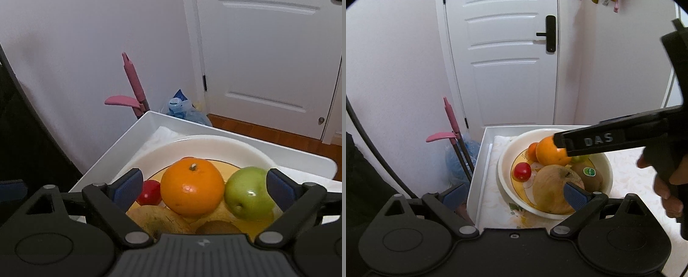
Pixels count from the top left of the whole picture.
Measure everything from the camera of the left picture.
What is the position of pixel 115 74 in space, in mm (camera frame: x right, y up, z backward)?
(-225, 248, -861)

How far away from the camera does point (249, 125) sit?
54.44 inches

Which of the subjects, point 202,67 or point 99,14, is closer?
point 99,14

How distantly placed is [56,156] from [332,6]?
1.16 metres

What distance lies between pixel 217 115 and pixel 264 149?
4.168ft

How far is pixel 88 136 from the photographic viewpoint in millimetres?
841

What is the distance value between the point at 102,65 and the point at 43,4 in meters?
0.33

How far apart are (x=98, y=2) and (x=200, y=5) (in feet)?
1.89

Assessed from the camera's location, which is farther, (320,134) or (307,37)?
(320,134)

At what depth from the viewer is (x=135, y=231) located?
0.214 feet

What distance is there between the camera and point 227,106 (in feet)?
4.57

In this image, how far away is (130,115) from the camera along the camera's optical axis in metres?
1.01

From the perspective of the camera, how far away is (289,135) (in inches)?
48.97

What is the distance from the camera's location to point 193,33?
1.15 m

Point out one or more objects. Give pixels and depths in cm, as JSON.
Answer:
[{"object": "green apple", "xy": [247, 193], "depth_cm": 19.7}, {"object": "bowl", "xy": [200, 144], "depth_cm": 28.4}]

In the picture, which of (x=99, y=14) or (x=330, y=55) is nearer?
(x=99, y=14)

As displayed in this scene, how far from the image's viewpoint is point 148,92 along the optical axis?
1.06m

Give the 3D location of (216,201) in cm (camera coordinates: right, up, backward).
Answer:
(4.0, -5.8, -20.0)
